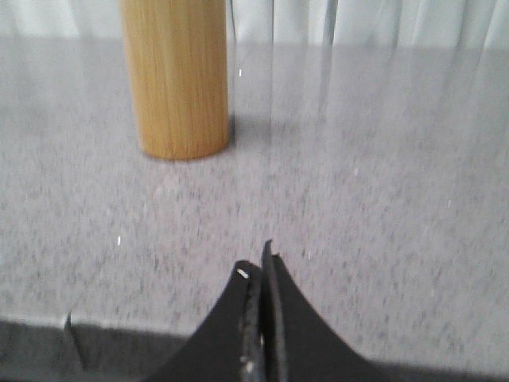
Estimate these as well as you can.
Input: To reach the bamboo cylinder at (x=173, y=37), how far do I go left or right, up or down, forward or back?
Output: The bamboo cylinder is 5.9 cm left, 6.8 cm up and 19.5 cm forward.
